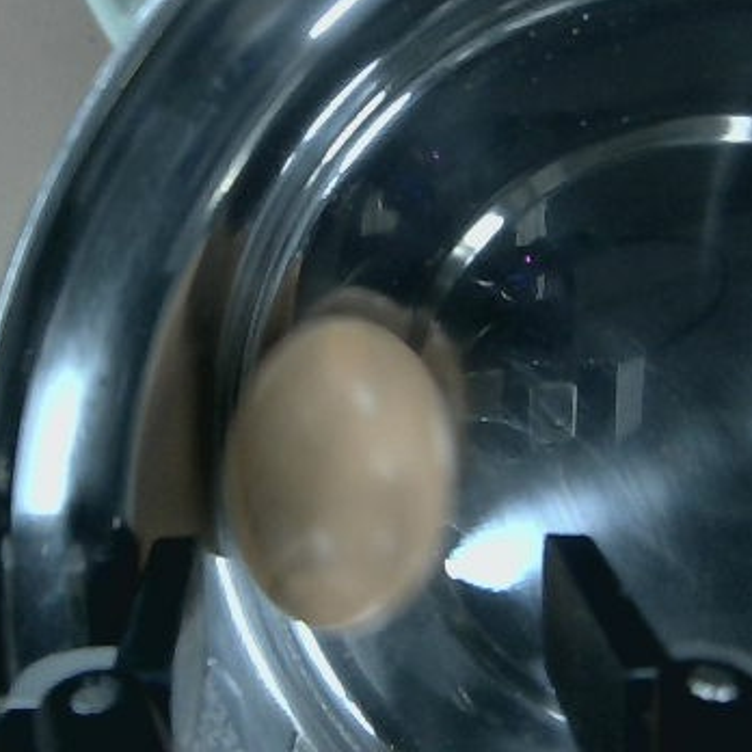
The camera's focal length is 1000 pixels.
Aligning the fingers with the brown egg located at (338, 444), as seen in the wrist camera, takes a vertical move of two centimetres up.
